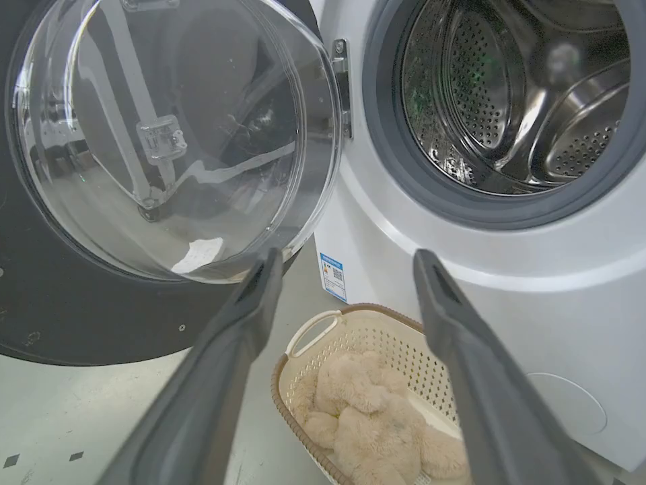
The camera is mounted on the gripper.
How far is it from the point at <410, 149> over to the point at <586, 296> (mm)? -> 309
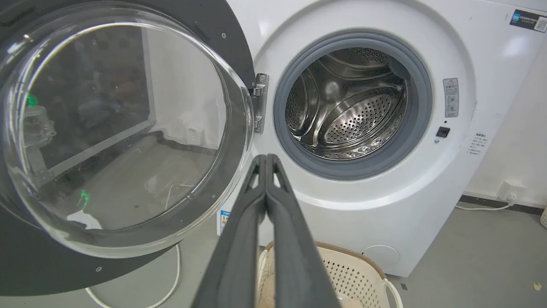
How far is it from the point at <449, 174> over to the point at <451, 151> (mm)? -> 52
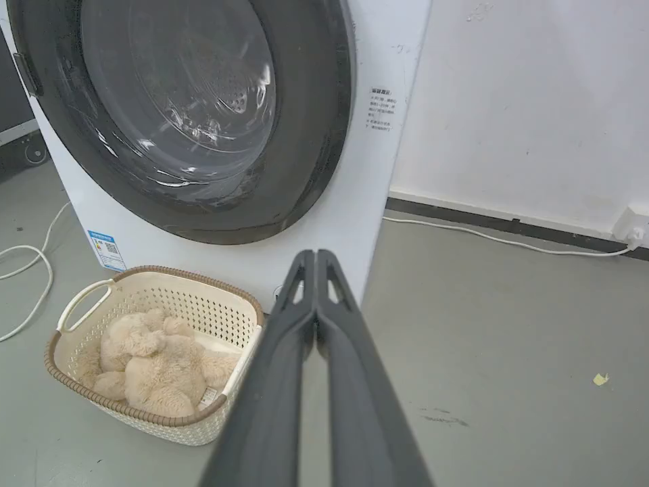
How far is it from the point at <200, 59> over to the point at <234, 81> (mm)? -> 57
